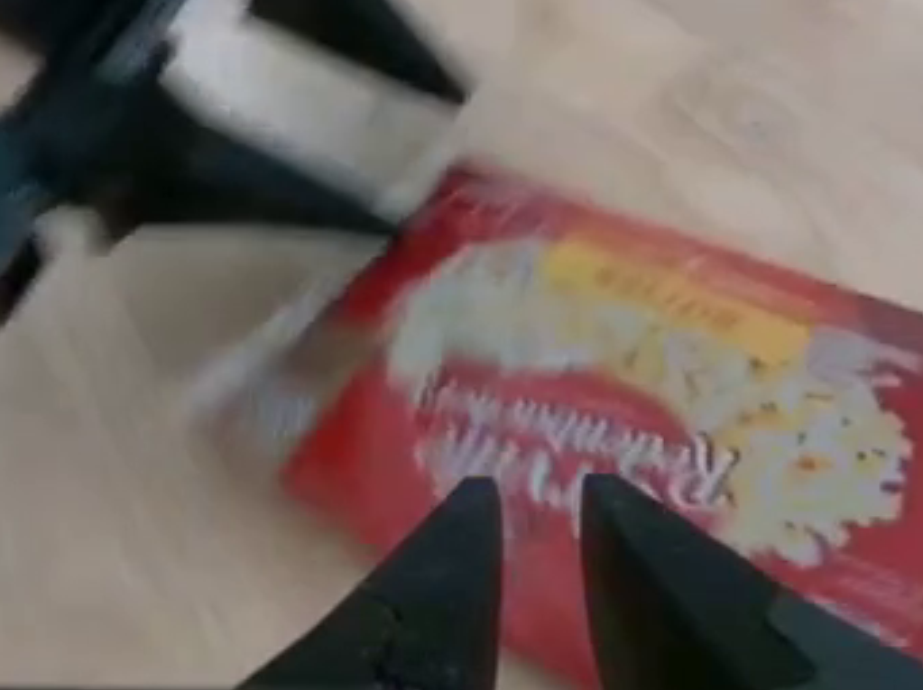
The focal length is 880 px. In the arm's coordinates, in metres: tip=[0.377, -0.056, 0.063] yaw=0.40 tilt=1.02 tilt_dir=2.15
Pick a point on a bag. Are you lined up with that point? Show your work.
Bag: at (718, 447)
Spot straight below the gripper: (610, 680)
Error right in the picture: about 0.027 m
Error up in the picture: about 0.038 m
Picture right, in the arm's axes = (cos(yaw), sin(yaw)) = (cos(0.40), sin(0.40)) = (0.921, 0.389)
Picture up, in the arm's axes = (-sin(yaw), cos(yaw)) = (-0.389, 0.921)
Move = error right * picture right + error up * picture up = 0.027 * (0.921, 0.389) + 0.038 * (-0.389, 0.921) = (0.010, 0.046) m
Goal = tip + move = (0.377, -0.056) + (0.010, 0.046) = (0.387, -0.010) m
Length of the move = sqrt(0.010^2 + 0.046^2) = 0.047 m
Lined up (within 0.02 m)? 0.047 >= 0.02, so no
